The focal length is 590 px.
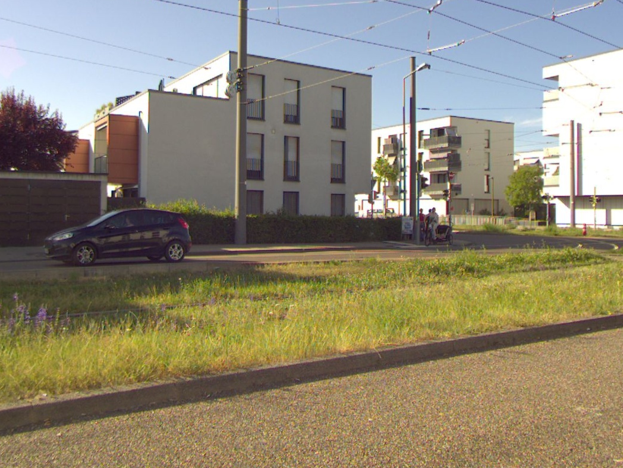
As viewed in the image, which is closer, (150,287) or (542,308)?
(542,308)

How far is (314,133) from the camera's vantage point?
31.9m

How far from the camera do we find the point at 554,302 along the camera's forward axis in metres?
7.83

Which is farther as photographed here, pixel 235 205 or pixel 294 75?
pixel 294 75

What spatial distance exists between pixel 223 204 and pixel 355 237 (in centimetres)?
663

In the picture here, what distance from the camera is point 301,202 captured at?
103 ft

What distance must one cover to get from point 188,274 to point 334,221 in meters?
16.2

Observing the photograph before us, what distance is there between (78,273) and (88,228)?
285cm

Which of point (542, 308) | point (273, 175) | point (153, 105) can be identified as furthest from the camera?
point (273, 175)

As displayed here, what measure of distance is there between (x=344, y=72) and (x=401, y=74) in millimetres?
3443

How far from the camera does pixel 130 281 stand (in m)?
10.5

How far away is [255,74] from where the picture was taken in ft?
97.2

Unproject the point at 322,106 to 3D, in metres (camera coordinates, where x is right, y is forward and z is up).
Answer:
(0.56, 32.12, 6.77)

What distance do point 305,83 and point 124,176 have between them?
1097 centimetres

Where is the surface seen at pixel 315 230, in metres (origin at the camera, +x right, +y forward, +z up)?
(0.15, 27.20, 0.19)

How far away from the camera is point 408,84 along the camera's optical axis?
3403 cm

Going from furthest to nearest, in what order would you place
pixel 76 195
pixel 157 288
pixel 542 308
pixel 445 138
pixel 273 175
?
pixel 445 138
pixel 273 175
pixel 76 195
pixel 157 288
pixel 542 308

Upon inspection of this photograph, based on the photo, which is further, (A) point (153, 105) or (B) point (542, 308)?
(A) point (153, 105)

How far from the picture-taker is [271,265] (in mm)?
14297

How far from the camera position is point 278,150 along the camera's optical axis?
30.4 meters

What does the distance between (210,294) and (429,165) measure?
70752mm

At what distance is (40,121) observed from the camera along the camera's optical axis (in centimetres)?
2636

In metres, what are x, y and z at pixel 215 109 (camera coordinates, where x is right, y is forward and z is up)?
(-4.74, 28.04, 5.85)
